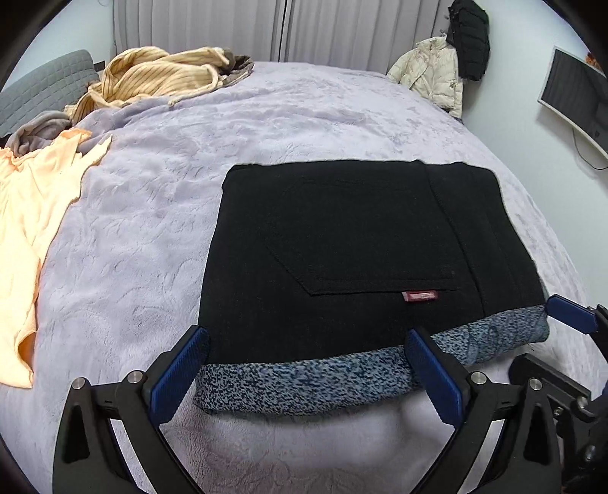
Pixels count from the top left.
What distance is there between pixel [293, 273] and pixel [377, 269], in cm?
Roughly 4.7 cm
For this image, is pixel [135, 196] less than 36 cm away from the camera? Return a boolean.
True
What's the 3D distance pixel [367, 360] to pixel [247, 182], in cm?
Roughly 15.7 cm
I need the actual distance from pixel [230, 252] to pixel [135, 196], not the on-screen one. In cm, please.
Roughly 19.4 cm
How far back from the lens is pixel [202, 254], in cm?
Roughly 18.1 cm
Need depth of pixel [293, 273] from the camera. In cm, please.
Roughly 12.5 cm
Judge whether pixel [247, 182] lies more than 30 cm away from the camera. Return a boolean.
False
